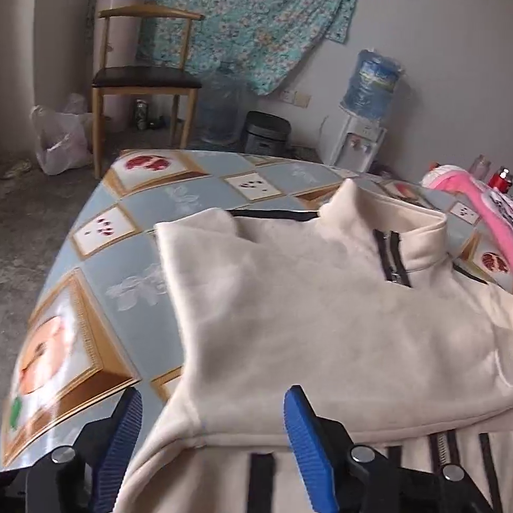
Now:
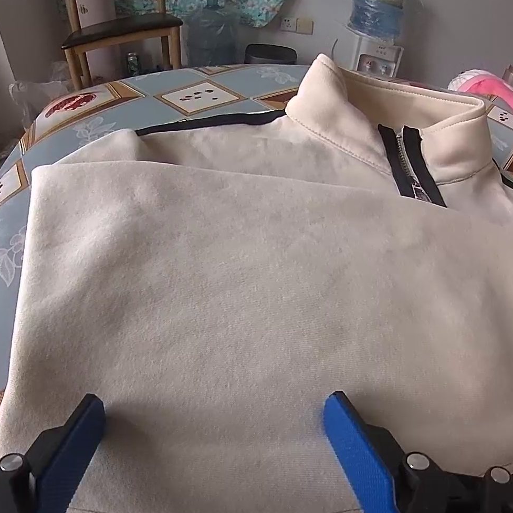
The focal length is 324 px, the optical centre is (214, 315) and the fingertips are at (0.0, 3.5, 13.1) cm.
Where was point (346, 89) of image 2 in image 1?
[359, 203]
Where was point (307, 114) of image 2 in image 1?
[334, 220]
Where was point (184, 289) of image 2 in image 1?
[283, 321]
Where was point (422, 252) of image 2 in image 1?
[397, 313]
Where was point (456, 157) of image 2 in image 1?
[421, 254]
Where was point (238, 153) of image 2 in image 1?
[293, 241]
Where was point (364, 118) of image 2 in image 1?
[368, 226]
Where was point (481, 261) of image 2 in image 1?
[431, 320]
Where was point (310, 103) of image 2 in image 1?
[337, 213]
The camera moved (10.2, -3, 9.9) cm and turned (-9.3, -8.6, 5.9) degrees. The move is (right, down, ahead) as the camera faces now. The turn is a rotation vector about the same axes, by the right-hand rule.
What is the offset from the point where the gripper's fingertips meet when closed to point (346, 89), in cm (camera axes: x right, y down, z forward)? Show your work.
Same point in image 1: (359, 203)
Lens distortion: too large to triangulate
Depth ~ 19.7 cm
Right of the camera ~ 10.6 cm
Down from the camera ~ -18.1 cm
Offset = (right, down, depth) - fingertips = (10.6, -18.1, 19.7) - (0.0, 3.5, 13.1) = (10.6, -21.6, 6.6) cm
Between the fingers? no
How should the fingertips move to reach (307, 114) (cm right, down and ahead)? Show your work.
Same point in image 1: (334, 220)
Lens distortion: large, but it has little effect on this depth
Without the rotation = (334, 220) rotated by (9.3, 8.6, -5.9) degrees = (389, 133)
Disparity in x = 389 - 307 = 82 px
Pixels from centre = 389 - 214 = 175 px
Depth = (focal length * move right - pixels from centre * move ahead) / disparity = (324 * 10.2 - 175 * 9.9) / 82 = (3304.8 - 1732.5) / 82 = 1572.3 / 82 = 19.2 cm
Right of the camera ~ 6.6 cm
Down from the camera ~ -14.4 cm
Offset = (right, down, depth) - fingertips = (6.6, -14.4, 19.2) - (0.0, 3.5, 13.1) = (6.6, -17.9, 6.1) cm
Between the fingers? no
